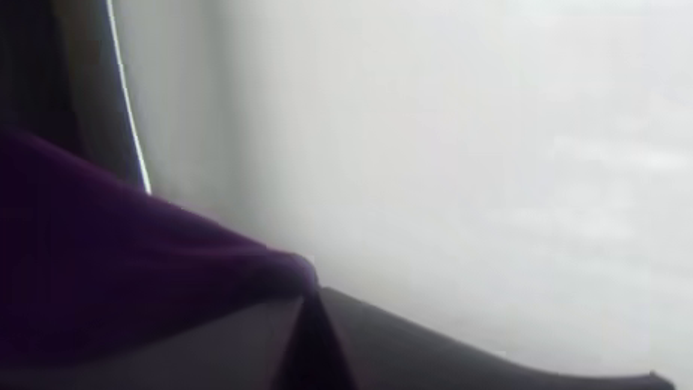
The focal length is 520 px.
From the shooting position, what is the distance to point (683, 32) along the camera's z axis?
40.8 centimetres

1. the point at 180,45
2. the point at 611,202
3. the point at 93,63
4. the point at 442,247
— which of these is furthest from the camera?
the point at 93,63

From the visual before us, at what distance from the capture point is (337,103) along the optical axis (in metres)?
0.757

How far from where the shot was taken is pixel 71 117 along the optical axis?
1.665 meters

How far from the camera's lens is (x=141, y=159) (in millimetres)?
1325

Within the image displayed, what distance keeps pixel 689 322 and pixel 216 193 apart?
2.981 feet

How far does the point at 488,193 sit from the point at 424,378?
607mm

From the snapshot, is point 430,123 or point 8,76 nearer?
point 430,123

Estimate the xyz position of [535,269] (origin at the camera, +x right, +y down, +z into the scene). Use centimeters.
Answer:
(23.9, 9.6, 61.8)

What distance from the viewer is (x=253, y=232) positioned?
1021 mm

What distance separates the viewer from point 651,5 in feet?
1.380

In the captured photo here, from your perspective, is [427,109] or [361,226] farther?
[361,226]

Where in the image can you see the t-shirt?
(92, 257)

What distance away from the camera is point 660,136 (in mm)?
460

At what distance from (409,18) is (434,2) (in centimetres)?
4.5

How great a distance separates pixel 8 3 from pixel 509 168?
1.706 m

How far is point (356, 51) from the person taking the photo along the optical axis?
2.285ft

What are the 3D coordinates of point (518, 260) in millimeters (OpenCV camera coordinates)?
(221, 86, 633)
